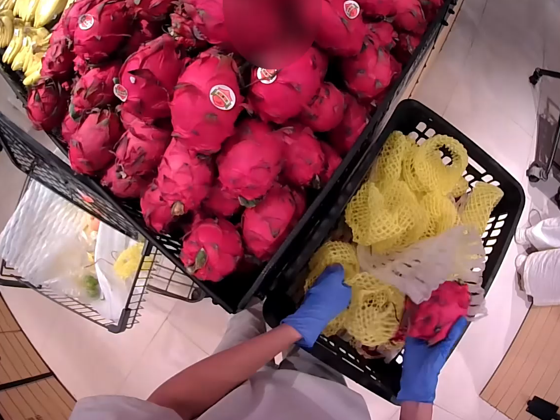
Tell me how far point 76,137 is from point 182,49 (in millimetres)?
224

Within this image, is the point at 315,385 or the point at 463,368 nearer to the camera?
the point at 315,385

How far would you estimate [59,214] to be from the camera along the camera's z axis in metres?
0.749

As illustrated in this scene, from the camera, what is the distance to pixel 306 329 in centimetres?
38.6

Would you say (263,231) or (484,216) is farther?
(484,216)

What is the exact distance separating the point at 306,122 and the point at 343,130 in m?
0.088

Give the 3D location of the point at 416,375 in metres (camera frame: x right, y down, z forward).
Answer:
(0.208, 0.247, 0.375)

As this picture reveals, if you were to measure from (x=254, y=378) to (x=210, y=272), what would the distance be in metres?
0.178

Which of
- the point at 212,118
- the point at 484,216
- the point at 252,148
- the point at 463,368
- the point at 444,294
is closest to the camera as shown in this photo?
the point at 212,118

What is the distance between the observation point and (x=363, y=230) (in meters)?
0.559

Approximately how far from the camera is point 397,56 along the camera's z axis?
0.515 metres

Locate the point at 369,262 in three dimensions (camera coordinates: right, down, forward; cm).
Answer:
(17.3, 10.1, 56.9)

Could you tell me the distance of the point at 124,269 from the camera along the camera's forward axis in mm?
744

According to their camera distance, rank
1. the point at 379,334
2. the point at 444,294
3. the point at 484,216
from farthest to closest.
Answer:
the point at 484,216 > the point at 379,334 > the point at 444,294

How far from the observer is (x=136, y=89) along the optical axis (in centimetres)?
32.0

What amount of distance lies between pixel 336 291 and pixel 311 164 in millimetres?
190

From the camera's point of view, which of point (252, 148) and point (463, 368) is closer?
point (252, 148)

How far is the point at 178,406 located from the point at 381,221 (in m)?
0.399

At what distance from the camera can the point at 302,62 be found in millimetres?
334

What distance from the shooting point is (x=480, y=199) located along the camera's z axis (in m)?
0.508

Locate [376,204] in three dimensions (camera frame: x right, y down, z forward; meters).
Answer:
(0.159, -0.010, 0.486)

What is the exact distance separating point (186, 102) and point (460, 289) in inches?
17.72

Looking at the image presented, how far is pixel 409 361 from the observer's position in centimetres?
39.7
